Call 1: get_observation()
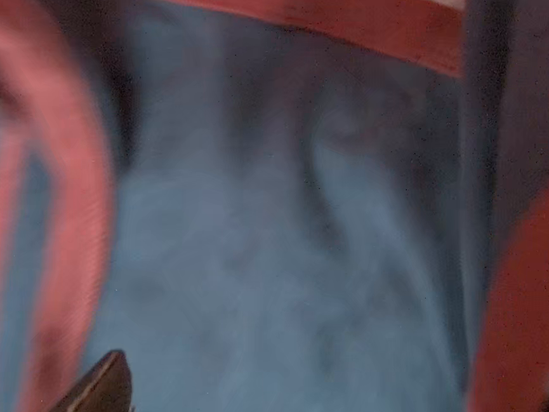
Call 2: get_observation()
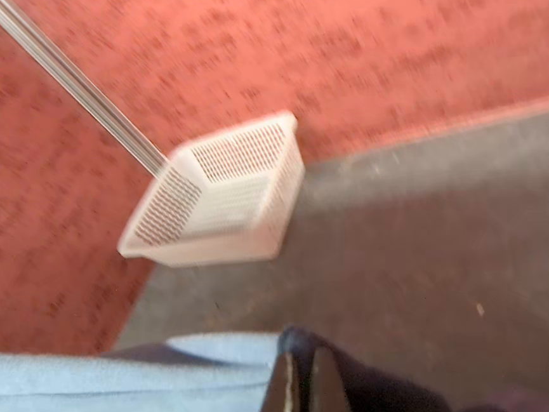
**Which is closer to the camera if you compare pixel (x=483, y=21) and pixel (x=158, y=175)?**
Pixel (x=483, y=21)

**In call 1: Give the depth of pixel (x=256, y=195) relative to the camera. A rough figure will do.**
14 centimeters

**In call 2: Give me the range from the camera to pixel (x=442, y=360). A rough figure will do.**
49 centimeters

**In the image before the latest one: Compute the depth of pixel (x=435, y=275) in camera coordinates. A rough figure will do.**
13 centimeters

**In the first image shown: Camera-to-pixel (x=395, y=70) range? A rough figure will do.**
12 centimeters

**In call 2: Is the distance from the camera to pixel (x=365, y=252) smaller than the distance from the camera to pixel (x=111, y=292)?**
Yep

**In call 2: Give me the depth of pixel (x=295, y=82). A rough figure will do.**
72 centimeters

